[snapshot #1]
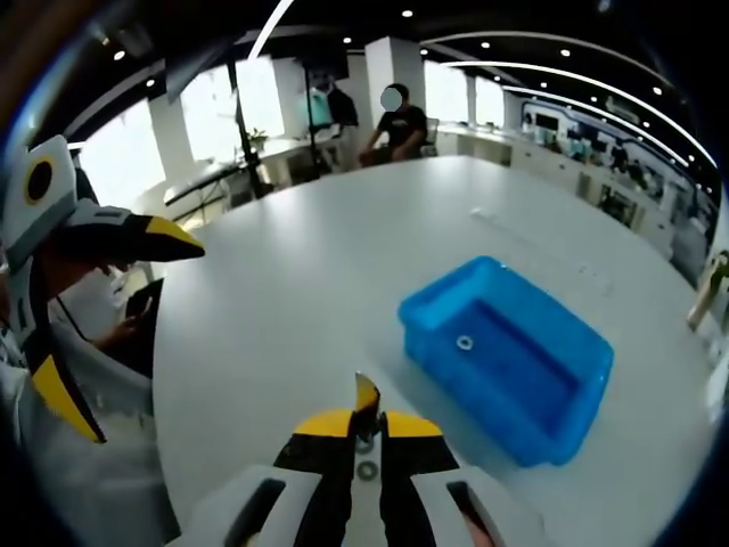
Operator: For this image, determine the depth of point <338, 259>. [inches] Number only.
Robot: 13
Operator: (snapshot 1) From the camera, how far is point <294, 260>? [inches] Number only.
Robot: 13
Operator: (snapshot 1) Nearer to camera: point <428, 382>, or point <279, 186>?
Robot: point <428, 382>
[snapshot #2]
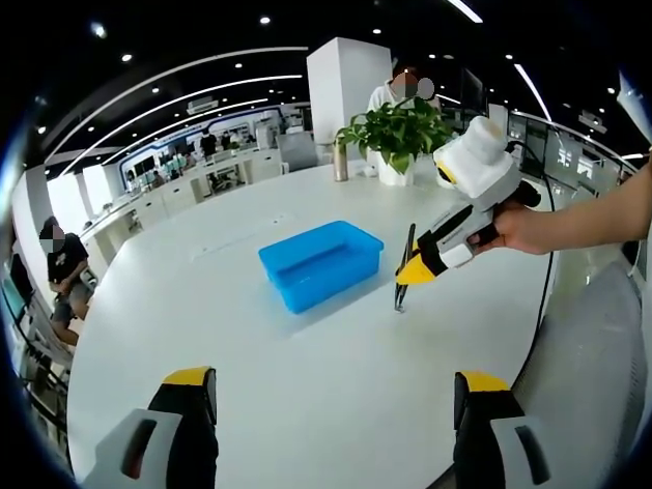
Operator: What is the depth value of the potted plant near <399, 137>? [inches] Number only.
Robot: 21
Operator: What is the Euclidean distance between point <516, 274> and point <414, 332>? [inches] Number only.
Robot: 10
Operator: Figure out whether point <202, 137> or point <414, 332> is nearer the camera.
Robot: point <414, 332>
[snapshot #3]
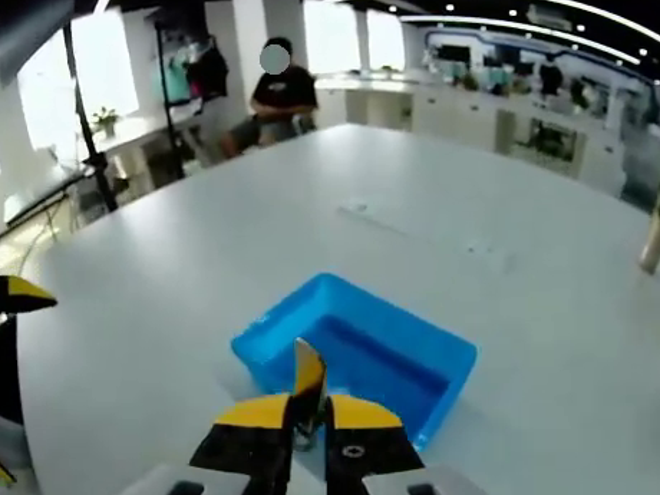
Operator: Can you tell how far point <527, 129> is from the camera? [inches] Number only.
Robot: 124
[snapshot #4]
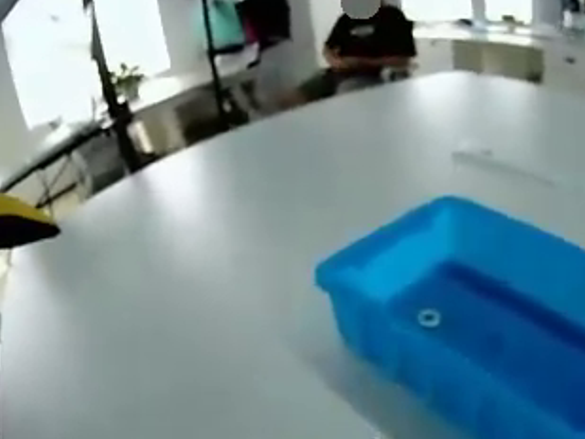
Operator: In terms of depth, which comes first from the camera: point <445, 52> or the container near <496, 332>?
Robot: container near <496, 332>
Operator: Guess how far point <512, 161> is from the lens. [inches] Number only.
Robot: 17
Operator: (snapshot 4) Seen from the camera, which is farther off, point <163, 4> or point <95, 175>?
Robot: point <163, 4>
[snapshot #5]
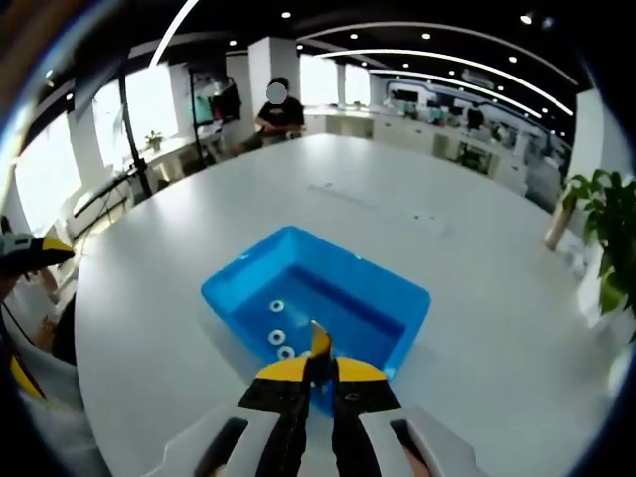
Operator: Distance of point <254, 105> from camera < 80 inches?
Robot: No
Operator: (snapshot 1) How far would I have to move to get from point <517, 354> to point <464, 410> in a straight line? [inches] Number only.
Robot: 3
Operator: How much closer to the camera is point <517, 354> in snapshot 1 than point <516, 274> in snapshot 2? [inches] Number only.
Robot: 4
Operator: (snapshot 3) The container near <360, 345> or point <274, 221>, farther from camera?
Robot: point <274, 221>
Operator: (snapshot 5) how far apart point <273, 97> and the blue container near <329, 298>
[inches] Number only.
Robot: 82
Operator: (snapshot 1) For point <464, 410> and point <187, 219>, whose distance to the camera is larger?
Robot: point <187, 219>
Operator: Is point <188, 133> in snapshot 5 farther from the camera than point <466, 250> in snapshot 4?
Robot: Yes
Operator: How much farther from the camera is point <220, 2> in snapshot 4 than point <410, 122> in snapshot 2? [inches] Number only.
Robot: 43
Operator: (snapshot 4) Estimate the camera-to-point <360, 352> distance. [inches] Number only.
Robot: 9
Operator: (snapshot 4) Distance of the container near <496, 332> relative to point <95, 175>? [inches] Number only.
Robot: 88
